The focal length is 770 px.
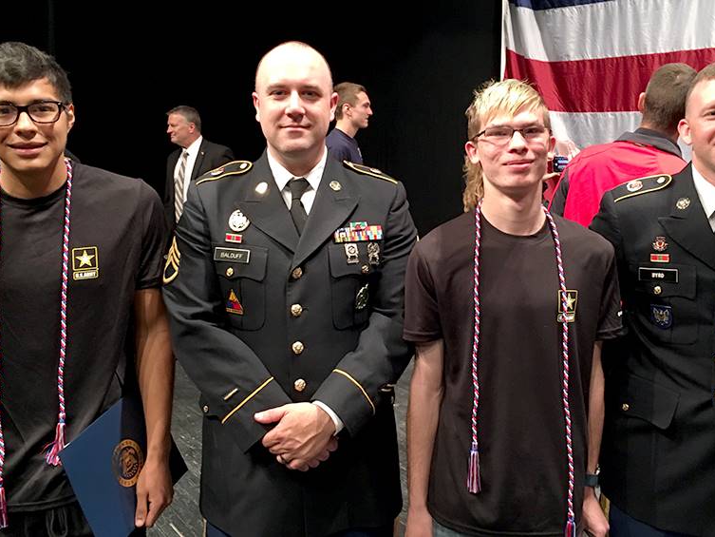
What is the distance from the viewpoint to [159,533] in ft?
9.17

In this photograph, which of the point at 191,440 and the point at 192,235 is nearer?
the point at 192,235

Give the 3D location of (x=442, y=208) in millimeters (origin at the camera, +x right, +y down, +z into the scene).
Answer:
(653, -462, 5967)

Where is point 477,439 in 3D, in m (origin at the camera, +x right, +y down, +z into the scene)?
(0.25, 0.35, 1.58)

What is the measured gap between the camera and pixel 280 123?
5.42 ft

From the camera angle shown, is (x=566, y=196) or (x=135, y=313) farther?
(x=566, y=196)

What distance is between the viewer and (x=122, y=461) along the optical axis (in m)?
1.64

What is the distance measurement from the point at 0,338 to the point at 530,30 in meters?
4.59

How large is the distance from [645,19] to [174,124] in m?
3.33

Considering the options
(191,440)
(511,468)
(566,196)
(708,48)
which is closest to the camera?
(511,468)

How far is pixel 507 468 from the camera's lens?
61.7 inches

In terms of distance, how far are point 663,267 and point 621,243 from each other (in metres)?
0.11

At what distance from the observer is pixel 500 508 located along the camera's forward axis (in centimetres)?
157

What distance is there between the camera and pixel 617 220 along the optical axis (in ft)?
5.73

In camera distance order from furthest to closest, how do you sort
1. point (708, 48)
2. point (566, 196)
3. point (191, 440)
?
1. point (708, 48)
2. point (191, 440)
3. point (566, 196)

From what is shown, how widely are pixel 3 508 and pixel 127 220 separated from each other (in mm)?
628

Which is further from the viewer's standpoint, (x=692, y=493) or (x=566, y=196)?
(x=566, y=196)

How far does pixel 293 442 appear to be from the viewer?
5.13ft

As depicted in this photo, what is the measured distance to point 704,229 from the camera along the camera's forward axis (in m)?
1.66

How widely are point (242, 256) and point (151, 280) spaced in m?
0.22

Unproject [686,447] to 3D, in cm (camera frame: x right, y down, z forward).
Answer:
(71, 39, 166)

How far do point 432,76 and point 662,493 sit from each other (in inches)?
182

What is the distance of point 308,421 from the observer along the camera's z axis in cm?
156
